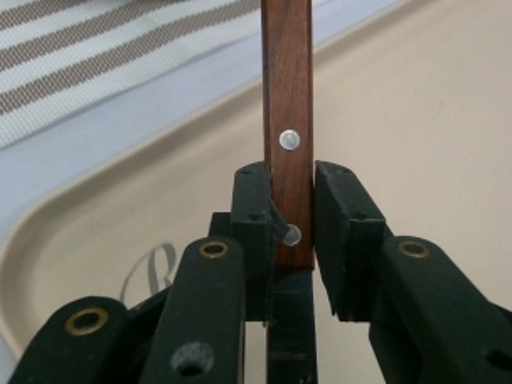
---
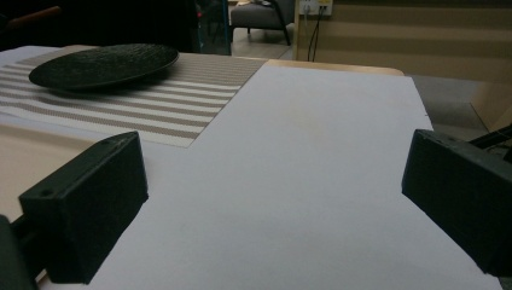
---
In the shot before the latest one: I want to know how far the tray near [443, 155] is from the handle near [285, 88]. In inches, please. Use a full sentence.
The vector from the tray near [443, 155] to the handle near [285, 88] has a length of 5.3 inches.
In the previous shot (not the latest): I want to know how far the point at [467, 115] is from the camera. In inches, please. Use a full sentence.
The point at [467, 115] is at a depth of 8.3 inches.
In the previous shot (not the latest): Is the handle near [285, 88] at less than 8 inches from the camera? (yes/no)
yes
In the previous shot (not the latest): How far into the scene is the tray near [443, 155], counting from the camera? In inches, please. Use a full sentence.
Judging by eye, the tray near [443, 155] is 7.7 inches from the camera.
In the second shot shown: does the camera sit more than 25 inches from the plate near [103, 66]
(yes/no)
no
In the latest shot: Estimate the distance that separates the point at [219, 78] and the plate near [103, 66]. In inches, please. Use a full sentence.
distance from the point at [219, 78] to the plate near [103, 66] is roughly 8.0 inches
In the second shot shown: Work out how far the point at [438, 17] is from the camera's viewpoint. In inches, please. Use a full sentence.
The estimated depth of the point at [438, 17] from the camera is 48.2 inches.
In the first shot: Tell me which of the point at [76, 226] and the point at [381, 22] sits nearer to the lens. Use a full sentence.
Of the point at [76, 226] and the point at [381, 22], the camera is closer to the point at [76, 226].
